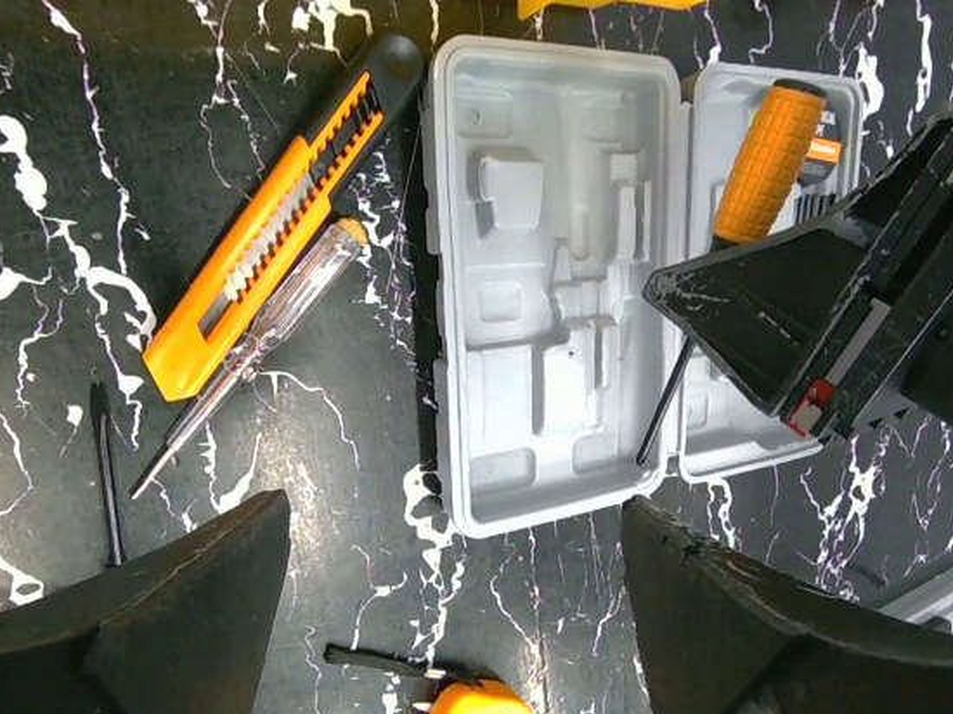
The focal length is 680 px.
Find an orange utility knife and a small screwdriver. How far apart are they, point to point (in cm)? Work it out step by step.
Orange utility knife: pixel (286, 215), depth ≈ 24.3 cm
Small screwdriver: pixel (337, 250), depth ≈ 25.3 cm
Difference across the image ≈ 1.9 cm
Depth difference = 25.3 - 24.3 = 1.0 cm
Total distance = √(difference across the image² + depth difference²) = √(1.9² + 1.0²) = 2.1 cm
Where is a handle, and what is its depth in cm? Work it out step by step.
Pixel: (782, 130)
Edges: (739, 155), (794, 179)
Apparent size = √((794 - 739)² + (179 - 155)²) = 60 px
True size ≈ 2.1 cm
Distance = focal length · true size / apparent size = 680 · 2.1 / 60 = 23.8 cm
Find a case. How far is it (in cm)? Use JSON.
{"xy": [574, 174], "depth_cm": 29.9}
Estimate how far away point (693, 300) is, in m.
0.259
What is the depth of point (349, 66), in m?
0.243
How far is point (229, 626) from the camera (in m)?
0.110
